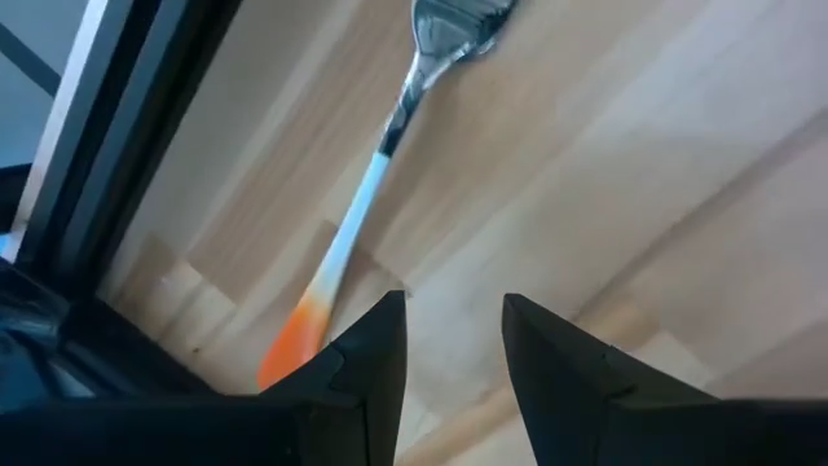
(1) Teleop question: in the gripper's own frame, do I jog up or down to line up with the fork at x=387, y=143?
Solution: In the tool frame, the vertical direction toward the fork at x=387, y=143 is up.
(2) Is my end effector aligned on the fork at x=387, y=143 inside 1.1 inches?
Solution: no
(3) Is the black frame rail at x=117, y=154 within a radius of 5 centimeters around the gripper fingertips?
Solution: no
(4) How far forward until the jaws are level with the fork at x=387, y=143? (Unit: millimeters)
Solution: 26 millimeters from the fingertips.
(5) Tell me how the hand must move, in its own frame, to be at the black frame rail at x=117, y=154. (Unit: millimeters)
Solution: It's 104 millimeters left, 35 millimeters up and 34 millimeters forward.
